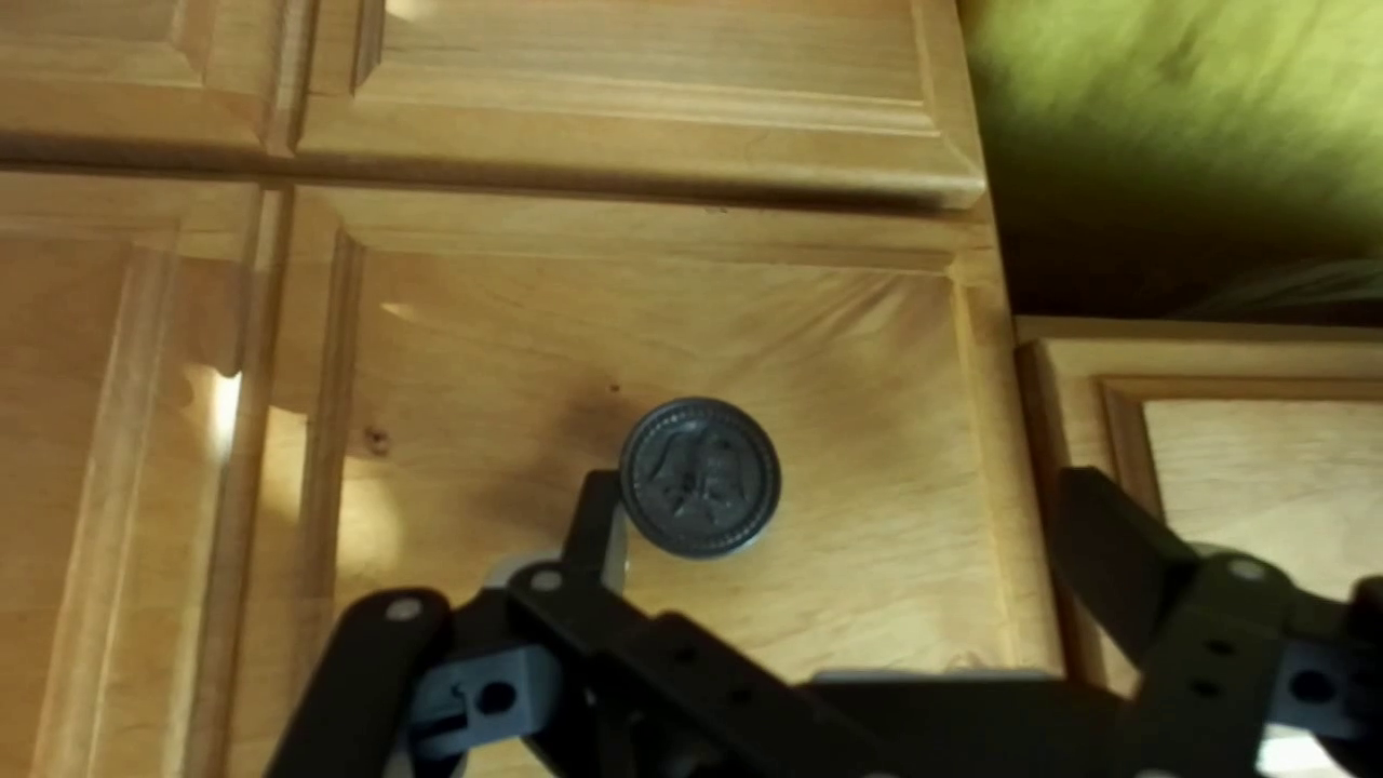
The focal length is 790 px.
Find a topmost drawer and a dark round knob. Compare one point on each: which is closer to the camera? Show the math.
Topmost drawer: at (821, 347), depth ≈ 18.3 cm
Dark round knob: at (699, 478), depth ≈ 14.9 cm
Depths: 14.9 < 18.3
Answer: dark round knob
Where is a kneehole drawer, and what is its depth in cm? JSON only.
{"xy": [1274, 466], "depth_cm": 18.5}
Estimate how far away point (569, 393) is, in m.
0.170
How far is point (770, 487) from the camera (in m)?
0.151
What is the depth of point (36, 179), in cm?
17.1
